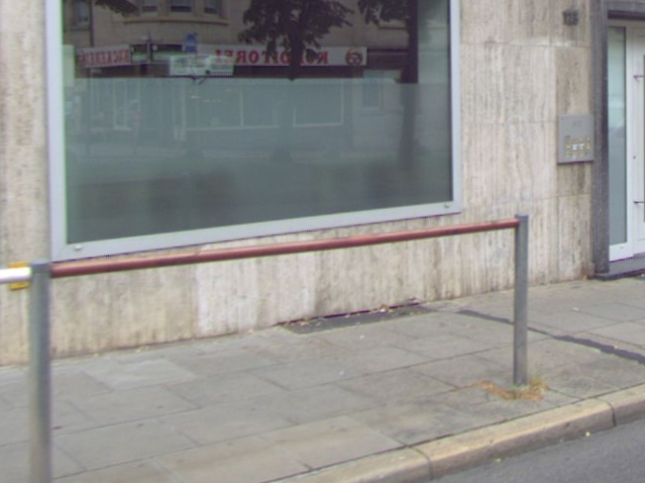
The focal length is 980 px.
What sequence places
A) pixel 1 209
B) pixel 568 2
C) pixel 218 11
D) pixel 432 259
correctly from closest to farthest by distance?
1. pixel 1 209
2. pixel 432 259
3. pixel 568 2
4. pixel 218 11

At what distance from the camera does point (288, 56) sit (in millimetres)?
11197

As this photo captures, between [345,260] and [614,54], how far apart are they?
3.69 m

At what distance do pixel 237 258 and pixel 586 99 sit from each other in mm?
3648

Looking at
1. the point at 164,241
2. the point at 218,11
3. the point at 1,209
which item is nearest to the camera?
the point at 1,209

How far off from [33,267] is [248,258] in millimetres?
1404

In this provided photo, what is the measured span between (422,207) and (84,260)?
8.64 ft

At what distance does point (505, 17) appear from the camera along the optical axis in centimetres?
793

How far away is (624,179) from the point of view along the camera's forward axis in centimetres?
930

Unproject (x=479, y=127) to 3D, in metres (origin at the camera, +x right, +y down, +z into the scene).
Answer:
(1.28, -0.89, 7.88)

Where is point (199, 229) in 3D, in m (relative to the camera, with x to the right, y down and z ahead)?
(-0.78, -0.09, 6.57)

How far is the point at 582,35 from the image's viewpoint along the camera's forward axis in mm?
8421

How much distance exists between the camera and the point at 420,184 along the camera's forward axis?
7.73 m

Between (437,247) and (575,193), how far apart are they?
1.63 m

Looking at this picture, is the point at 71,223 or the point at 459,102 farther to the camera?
the point at 459,102

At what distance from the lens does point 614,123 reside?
9.16 metres

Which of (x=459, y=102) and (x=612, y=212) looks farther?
(x=612, y=212)

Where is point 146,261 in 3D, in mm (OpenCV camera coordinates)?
(-1083, 108, 6420)

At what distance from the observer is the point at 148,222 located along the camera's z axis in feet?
21.6

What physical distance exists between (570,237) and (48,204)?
4563 mm

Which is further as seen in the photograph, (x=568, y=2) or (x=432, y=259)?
(x=568, y=2)

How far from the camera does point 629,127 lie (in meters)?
9.28

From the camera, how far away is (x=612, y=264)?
870 centimetres
